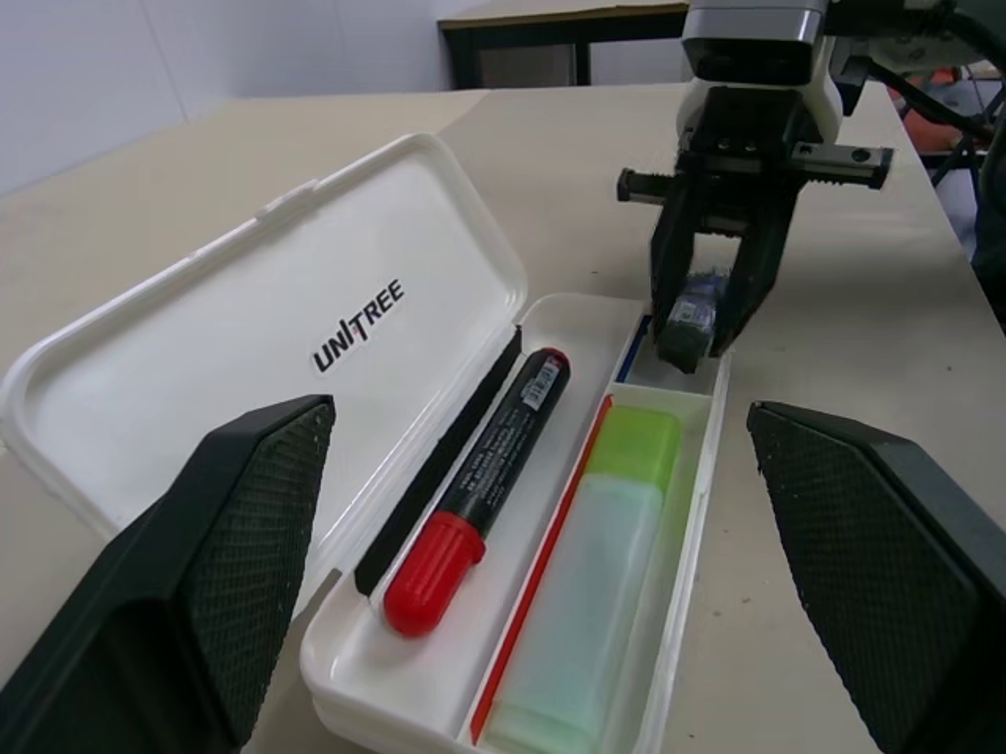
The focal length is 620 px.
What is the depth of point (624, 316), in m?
0.288
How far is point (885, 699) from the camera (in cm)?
6.7
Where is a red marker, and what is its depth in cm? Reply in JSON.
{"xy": [448, 545], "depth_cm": 19.0}
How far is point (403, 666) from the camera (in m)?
0.170
